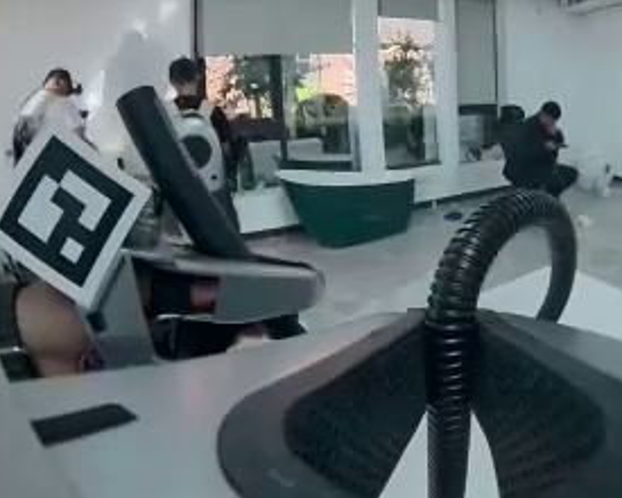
Any black ribbed hose in view?
yep

Estimate the camera's range to the point at (519, 1). Answer in meters.
~2.86 m

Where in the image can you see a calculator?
can't see any calculator

How far does the point at (378, 272) lie from the point of view of this shot (meters)?
~2.67 m

